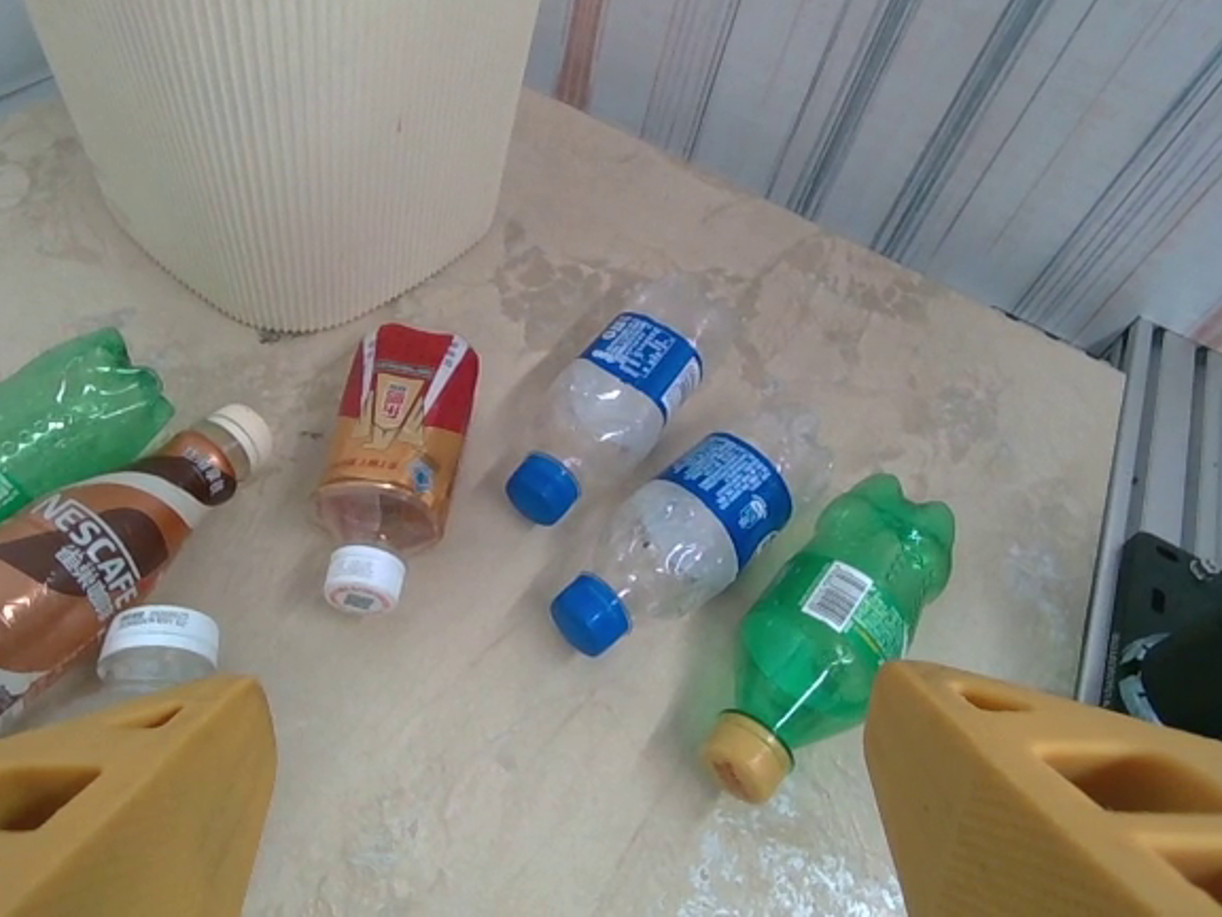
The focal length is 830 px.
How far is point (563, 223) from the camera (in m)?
0.552
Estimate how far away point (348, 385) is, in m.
0.376
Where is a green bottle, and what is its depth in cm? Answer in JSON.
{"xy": [830, 610], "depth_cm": 32.5}
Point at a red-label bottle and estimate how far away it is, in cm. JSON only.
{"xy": [395, 451], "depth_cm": 34.4}
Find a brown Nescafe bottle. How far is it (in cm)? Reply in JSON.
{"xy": [66, 567], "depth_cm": 29.2}
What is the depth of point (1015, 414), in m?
0.503
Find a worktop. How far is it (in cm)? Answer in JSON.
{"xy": [989, 408], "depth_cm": 50.4}
